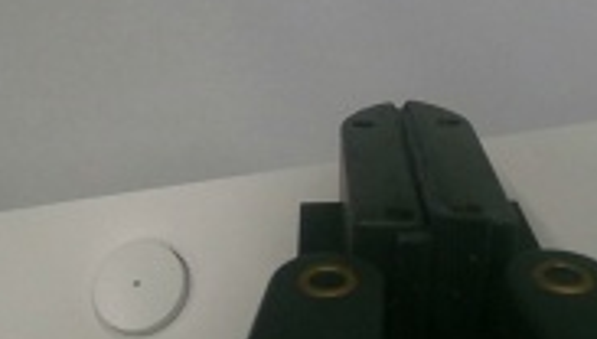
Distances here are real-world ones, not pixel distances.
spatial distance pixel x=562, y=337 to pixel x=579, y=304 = 0.2 inches
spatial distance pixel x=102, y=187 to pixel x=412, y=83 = 2.9 inches
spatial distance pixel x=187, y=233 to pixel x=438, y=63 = 3.0 inches
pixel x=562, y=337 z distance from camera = 2.4 inches
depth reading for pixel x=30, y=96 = 6.6 inches
